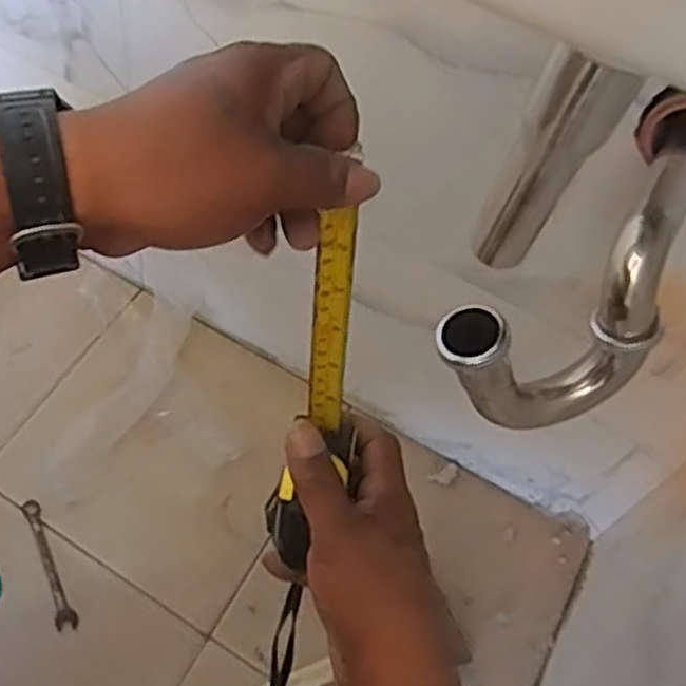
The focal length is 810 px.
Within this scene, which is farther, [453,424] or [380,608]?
[453,424]

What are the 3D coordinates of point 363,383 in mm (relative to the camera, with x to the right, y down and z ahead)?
(22, 45, 943)

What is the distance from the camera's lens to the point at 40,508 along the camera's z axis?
0.849 metres

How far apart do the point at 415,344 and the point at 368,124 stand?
355 millimetres

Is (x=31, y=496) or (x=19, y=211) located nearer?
(x=19, y=211)

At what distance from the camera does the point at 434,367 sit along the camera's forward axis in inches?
35.99

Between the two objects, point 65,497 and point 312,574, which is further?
point 65,497

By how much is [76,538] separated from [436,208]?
517mm

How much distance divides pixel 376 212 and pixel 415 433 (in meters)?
0.369

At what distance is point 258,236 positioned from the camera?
1.144 ft

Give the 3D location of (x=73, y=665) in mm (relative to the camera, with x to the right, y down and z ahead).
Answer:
(-260, 308, 785)

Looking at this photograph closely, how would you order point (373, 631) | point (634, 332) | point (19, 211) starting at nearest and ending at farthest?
point (19, 211)
point (373, 631)
point (634, 332)

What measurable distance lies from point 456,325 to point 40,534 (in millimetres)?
563

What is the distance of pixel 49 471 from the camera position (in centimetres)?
86.3

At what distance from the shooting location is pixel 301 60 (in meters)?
0.315

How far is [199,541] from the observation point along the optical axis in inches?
34.19

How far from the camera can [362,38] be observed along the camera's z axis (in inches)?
22.31

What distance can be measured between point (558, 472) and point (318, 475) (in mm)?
514

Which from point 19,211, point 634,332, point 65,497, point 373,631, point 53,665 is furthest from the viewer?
point 65,497

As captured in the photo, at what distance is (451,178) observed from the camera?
1.979 feet

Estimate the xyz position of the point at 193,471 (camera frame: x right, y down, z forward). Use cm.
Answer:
(-16.7, 14.2, 90.5)

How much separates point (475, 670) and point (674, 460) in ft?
0.938

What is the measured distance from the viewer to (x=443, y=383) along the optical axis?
918mm
